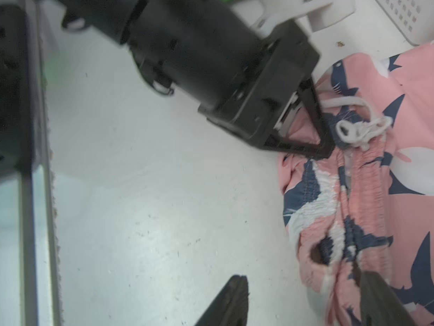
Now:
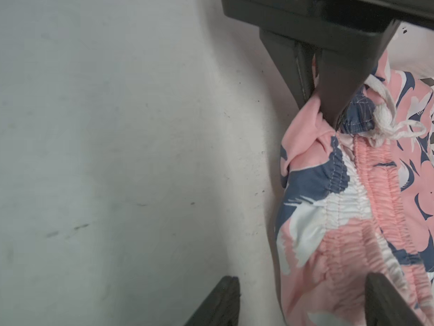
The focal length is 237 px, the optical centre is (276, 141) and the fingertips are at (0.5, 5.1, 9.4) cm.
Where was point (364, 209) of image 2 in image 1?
[329, 209]
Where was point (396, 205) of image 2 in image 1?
[376, 195]
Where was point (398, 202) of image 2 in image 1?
[378, 192]
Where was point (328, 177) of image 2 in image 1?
[302, 193]
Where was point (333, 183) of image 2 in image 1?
[307, 196]
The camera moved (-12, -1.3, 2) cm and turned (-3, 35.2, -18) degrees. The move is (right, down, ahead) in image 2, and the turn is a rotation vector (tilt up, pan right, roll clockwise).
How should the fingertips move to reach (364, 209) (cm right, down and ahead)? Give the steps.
In image 1: (329, 209)
Lens distortion: small
Without the rotation = (329, 209) rotated by (3, -35.2, 18) degrees = (156, 190)
Disparity in x = 156 − 364 = -208 px
Pixels from centre = 156 − 276 = -120 px
Depth = (focal length × move right − pixels from centre × move ahead) / disparity = (237 × (-12) − (-120) × 2) / (-208) = (-2844 − (-240)) / (-208) = -2604 / (-208) = 12.5 cm
Right of the camera ≈ 4.6 cm
Down from the camera ≈ 3.3 cm
Offset = (right, down, depth) − fingertips = (4.6, 3.3, 12.5) − (0.5, 5.1, 9.4) = (4.1, -1.8, 3.1) cm
Between the fingers? no
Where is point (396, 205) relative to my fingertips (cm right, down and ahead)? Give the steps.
In image 1: (376, 195)
Lens distortion: small
Without the rotation = (376, 195) rotated by (3, -35.2, 18) degrees = (208, 184)
Disparity in x = 208 − 396 = -188 px
Pixels from centre = 208 − 276 = -68 px
Depth = (focal length × move right − pixels from centre × move ahead) / disparity = (237 × (-12) − (-68) × 2) / (-188) = (-2844 − (-136)) / (-188) = -2708 / (-188) = 14.4 cm
Right of the camera ≈ 7.3 cm
Down from the camera ≈ 3.6 cm
Offset = (right, down, depth) − fingertips = (7.3, 3.6, 14.4) − (0.5, 5.1, 9.4) = (6.8, -1.5, 5.0) cm
Between the fingers? no
